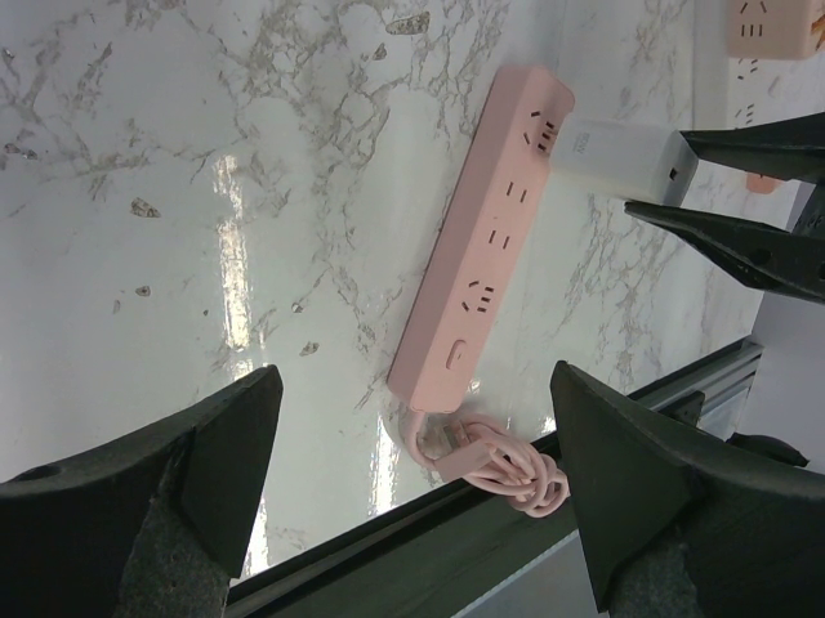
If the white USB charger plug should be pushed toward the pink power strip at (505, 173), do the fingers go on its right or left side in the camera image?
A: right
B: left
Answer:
A
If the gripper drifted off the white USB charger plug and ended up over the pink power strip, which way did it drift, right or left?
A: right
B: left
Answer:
B
